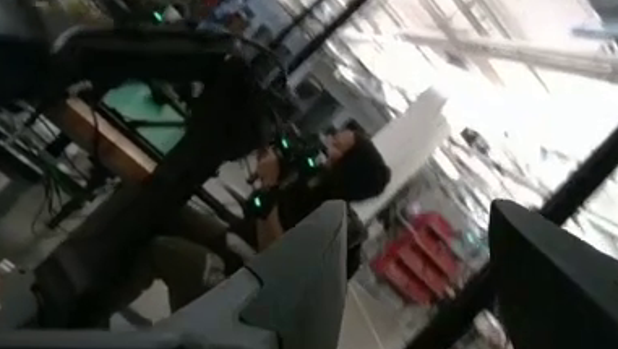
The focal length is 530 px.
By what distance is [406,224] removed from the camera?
5640mm

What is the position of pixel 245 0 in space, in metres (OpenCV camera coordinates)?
(-0.616, -1.717, 5.189)

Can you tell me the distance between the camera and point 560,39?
3671mm

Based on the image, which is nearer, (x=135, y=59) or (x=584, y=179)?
(x=135, y=59)

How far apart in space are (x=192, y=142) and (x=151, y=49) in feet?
0.435

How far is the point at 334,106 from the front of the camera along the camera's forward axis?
5704 mm

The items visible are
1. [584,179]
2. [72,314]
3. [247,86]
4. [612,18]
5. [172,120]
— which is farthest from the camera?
[612,18]

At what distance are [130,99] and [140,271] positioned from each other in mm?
1461

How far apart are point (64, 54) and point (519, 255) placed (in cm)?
37.8

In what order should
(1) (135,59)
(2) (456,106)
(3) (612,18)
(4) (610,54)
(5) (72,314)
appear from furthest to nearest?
(2) (456,106), (4) (610,54), (3) (612,18), (5) (72,314), (1) (135,59)

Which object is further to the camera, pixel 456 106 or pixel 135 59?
pixel 456 106

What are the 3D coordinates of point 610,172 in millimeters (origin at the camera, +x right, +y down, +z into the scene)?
(407, -1, 665)

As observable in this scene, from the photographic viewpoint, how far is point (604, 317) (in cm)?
6.1

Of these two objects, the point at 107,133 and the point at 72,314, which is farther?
the point at 107,133

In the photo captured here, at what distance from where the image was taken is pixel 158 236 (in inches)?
23.88

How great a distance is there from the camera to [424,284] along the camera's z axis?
224.99 inches

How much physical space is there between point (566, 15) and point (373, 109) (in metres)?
2.571

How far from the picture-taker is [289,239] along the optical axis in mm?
87

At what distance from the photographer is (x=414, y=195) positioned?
556.1 cm

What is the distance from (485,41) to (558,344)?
4.909 metres

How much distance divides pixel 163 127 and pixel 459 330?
1.526 metres

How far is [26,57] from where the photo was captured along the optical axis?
1.174 ft

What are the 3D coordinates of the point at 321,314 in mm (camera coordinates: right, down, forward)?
(2, 20, 79)
